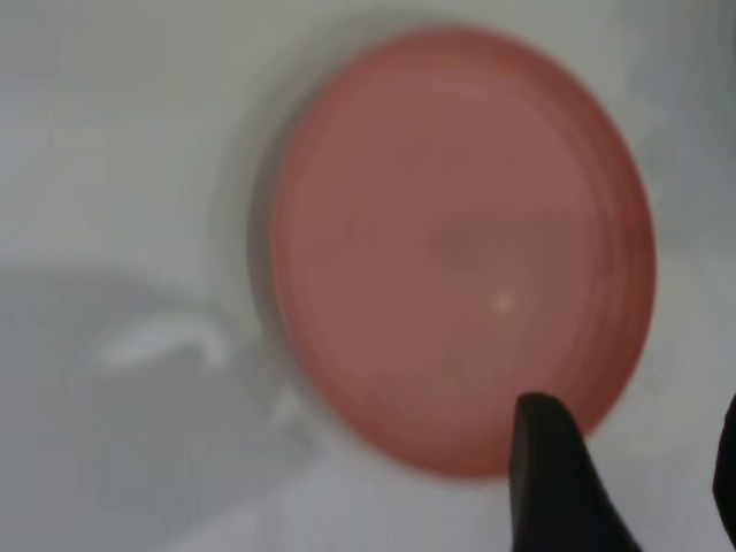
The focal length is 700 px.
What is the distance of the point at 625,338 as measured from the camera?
371 millimetres

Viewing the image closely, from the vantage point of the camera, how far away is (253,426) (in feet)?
0.986

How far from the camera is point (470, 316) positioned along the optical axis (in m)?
0.347

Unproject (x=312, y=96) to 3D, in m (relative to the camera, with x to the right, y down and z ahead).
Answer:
(-0.029, -0.086, 0.323)

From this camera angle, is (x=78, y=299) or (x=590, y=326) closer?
(x=78, y=299)

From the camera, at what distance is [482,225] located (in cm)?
35.3

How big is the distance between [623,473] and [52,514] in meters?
0.277

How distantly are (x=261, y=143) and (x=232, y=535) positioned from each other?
168 mm

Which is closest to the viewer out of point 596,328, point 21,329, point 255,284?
point 21,329

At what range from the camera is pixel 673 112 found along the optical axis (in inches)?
16.22

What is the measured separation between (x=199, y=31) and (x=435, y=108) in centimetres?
11.5

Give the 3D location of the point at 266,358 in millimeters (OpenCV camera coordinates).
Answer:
(-47, 32, 305)

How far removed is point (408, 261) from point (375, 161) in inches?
1.96

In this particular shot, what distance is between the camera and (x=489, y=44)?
13.91 inches

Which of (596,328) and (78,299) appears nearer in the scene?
(78,299)

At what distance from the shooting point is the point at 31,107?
27.6 cm

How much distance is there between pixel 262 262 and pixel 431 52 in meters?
0.133

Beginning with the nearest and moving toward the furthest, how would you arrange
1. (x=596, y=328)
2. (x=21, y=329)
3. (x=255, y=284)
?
(x=21, y=329) → (x=255, y=284) → (x=596, y=328)

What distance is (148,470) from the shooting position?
0.282 m

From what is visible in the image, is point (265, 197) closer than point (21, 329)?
No

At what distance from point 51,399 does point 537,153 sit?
257mm

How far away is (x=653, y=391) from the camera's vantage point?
0.390 m

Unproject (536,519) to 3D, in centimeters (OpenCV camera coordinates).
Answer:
(2.0, 2.9, 8.7)
